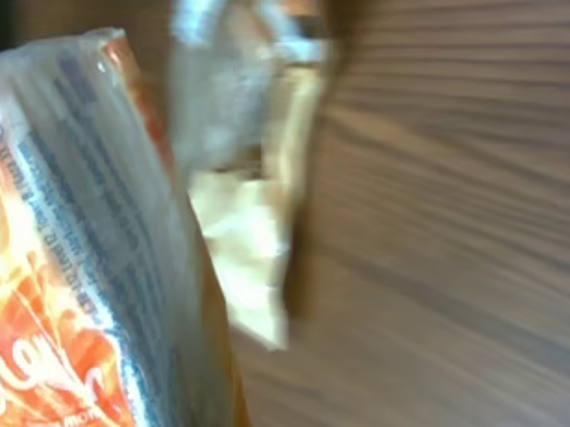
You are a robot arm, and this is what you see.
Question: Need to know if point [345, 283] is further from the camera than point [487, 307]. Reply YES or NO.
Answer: YES

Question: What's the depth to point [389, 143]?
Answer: It's roughly 30.1cm from the lens.

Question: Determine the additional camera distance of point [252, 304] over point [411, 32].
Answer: by 5.0cm

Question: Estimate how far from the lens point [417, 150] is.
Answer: Estimated at 29.2cm.

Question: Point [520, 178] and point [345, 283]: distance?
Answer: I get 10.7cm.

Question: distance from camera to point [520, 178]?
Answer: Its depth is about 26.3cm.

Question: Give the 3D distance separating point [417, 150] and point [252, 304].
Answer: Around 12.0cm.

